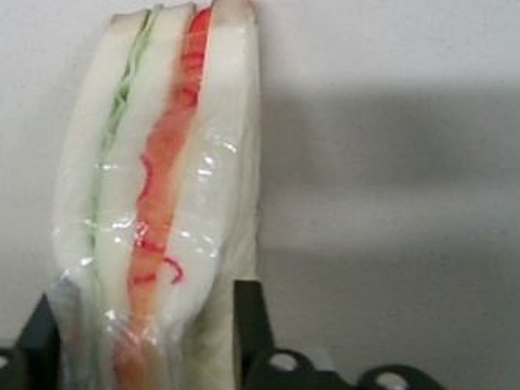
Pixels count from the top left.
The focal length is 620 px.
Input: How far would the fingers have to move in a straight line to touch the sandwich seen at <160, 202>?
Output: 0.039 m, roughly.
